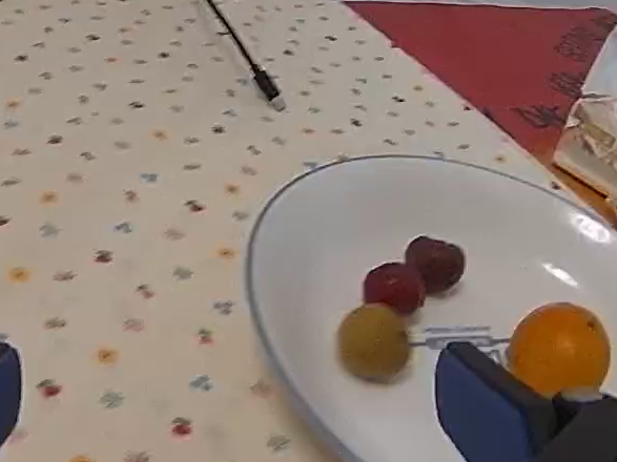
Report the depth value at the brownish-yellow round fruit located at 372,337. A rough figure will do. Tell me briefly. Answer: 11 in, roughly.
Would the brownish-yellow round fruit located at 372,337 make it through a 0.5 in-wide passage? Answer: no
